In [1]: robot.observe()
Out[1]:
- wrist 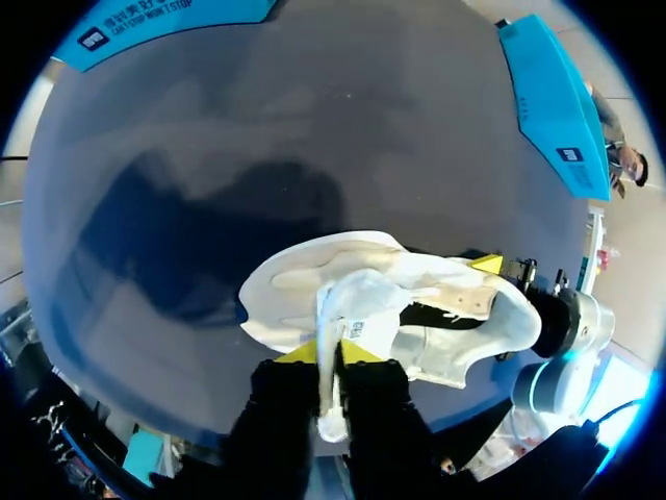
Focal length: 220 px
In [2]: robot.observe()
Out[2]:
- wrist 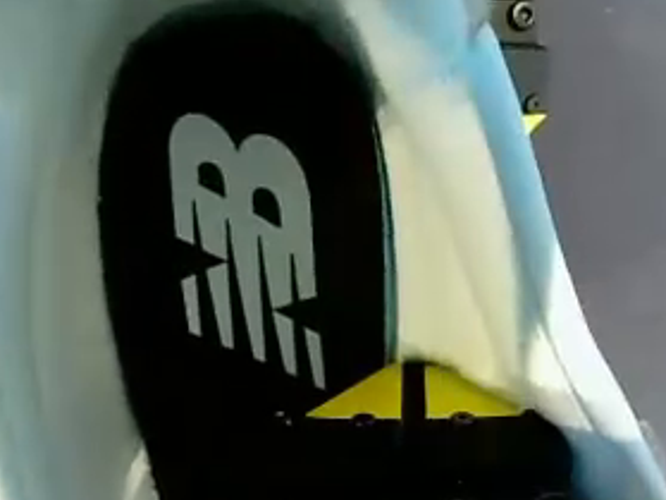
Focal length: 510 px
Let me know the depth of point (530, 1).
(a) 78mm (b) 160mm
a
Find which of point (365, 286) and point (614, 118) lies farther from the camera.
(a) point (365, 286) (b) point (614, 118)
b
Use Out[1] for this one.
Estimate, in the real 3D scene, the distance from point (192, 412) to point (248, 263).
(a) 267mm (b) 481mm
a
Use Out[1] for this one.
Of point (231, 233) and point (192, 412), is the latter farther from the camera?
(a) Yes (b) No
a
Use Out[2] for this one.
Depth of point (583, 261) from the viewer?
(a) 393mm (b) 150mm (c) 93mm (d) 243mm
b
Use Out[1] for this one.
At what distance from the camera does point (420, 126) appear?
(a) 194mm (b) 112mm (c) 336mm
a
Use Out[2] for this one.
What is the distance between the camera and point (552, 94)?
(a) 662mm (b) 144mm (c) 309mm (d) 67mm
b
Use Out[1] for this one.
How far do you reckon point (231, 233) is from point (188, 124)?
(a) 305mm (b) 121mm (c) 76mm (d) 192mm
b
